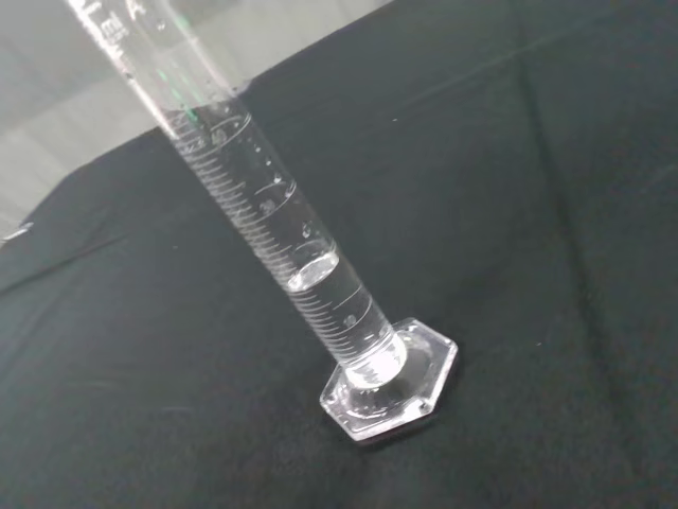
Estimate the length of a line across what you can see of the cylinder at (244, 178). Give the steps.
True span ≈ 2.7 cm
Endpoints: (215, 200), (277, 154)
Apparent span = √((277 − 215)² + (200 − 154)²) = 77 px
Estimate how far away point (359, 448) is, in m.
0.259
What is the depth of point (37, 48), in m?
1.619
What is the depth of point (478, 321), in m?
0.282
